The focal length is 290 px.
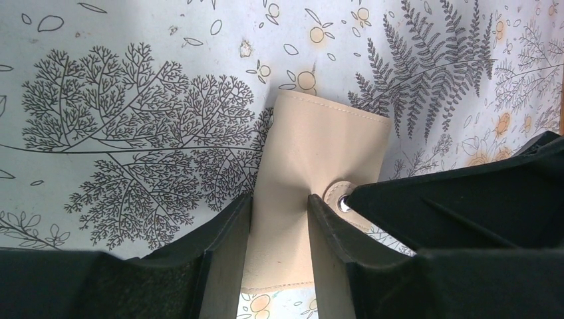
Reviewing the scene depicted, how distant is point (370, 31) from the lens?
0.164 meters

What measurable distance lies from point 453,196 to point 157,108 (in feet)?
0.454

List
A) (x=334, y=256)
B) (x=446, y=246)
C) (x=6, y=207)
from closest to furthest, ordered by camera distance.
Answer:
(x=334, y=256) < (x=6, y=207) < (x=446, y=246)

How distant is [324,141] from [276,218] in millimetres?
46

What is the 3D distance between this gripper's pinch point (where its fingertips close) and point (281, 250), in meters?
0.028

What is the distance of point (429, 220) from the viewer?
0.134 metres

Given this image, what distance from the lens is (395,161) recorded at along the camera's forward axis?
0.199 meters

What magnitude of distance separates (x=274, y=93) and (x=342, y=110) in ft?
0.118

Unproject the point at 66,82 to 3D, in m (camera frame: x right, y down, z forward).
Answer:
(-0.081, -0.030, 0.106)

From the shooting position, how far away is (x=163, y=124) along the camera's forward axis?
0.125 meters

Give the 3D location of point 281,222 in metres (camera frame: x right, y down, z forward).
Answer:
(-0.001, 0.031, 0.147)

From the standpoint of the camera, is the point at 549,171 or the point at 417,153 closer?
the point at 549,171

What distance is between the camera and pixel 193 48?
12.3 cm

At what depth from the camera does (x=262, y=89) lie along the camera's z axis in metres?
0.142

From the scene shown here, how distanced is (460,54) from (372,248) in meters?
0.194

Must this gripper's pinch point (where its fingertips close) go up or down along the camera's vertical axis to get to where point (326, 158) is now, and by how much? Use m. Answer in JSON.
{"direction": "up", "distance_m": 0.021}

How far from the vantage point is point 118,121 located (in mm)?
116

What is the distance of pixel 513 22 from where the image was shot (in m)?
0.227

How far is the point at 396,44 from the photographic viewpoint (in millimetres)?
176

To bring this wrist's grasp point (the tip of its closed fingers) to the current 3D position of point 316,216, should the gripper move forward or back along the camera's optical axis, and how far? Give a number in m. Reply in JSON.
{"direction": "back", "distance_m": 0.039}

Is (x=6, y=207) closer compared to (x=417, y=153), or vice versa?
(x=6, y=207)

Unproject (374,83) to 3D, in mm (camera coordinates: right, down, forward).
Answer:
(56, -49, 175)

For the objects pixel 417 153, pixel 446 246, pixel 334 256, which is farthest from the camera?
pixel 417 153

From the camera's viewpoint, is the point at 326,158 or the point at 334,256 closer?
the point at 334,256

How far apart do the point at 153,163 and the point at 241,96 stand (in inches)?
2.00

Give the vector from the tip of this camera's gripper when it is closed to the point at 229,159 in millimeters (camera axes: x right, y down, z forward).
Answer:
(-24, -20, -7)

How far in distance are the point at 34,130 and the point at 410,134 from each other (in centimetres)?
20.5
